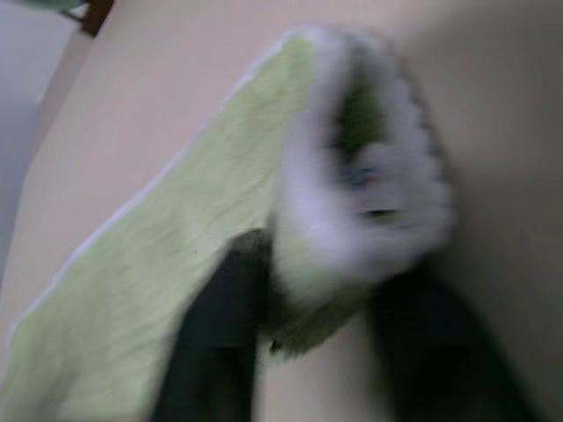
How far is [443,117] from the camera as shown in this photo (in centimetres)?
7.6

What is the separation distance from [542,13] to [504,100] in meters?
0.02

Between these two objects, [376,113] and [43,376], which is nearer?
[376,113]

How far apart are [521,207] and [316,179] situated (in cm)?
4.0

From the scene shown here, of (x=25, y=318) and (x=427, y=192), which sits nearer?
(x=427, y=192)

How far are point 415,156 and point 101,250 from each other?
203mm

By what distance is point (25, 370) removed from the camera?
0.26 metres

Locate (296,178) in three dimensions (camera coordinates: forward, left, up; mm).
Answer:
(60, -3, 5)

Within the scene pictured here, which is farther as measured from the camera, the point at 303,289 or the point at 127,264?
the point at 127,264

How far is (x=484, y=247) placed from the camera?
0.07m

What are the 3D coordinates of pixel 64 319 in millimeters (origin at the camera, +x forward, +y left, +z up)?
(228, 141, -72)

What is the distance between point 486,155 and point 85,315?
0.22 m

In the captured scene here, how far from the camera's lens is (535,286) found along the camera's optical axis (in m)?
0.06

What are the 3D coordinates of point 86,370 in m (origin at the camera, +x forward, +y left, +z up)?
(0.186, 0.103, -0.087)

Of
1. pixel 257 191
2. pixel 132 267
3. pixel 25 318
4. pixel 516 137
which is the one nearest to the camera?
pixel 516 137

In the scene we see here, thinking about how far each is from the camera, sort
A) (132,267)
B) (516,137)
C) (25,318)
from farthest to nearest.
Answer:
(25,318)
(132,267)
(516,137)

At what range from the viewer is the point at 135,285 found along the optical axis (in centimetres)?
17.2

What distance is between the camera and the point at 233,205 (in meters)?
0.12

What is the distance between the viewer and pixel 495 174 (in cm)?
6.8

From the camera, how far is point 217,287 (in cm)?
6.7

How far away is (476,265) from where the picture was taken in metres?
0.07

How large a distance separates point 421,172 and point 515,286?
2.8 centimetres
